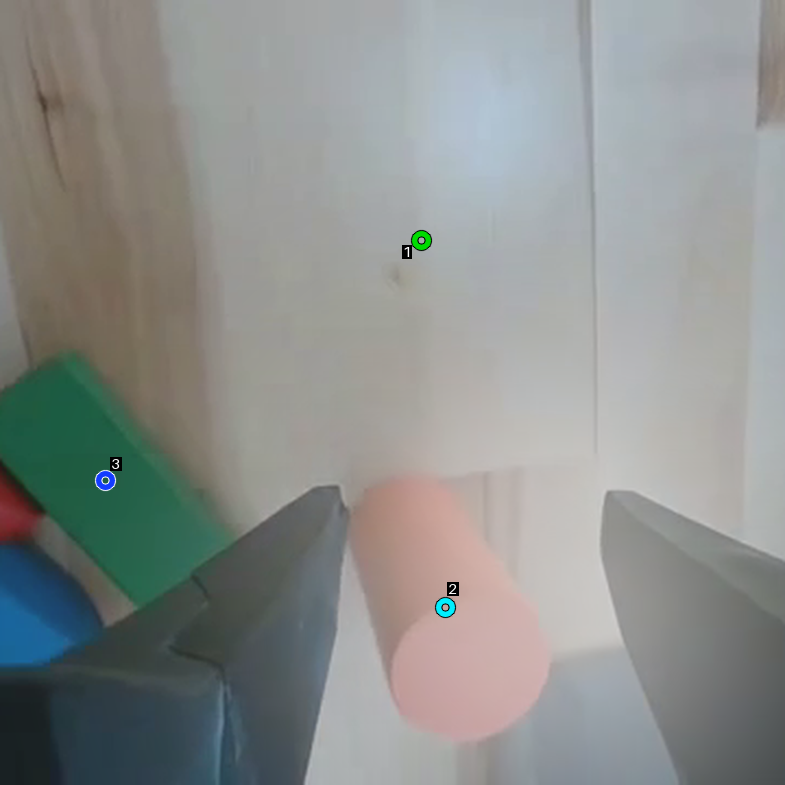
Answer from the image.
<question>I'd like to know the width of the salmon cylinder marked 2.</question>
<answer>roughly 2.8 cm</answer>
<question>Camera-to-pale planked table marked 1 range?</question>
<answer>roughly 16.6 cm</answer>
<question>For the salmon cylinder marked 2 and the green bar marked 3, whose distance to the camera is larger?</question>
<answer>the green bar</answer>
